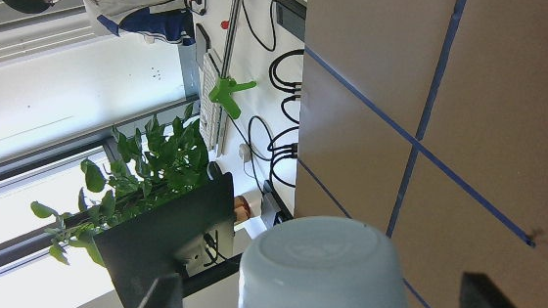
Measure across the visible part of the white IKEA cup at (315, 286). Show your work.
True size ≈ 5.7 cm
Opposite edges: (240, 286), (403, 286)
Apparent size = 403 − 240 = 163 px
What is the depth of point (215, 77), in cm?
123.4
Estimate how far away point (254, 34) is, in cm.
99.2
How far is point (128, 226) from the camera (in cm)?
93.9
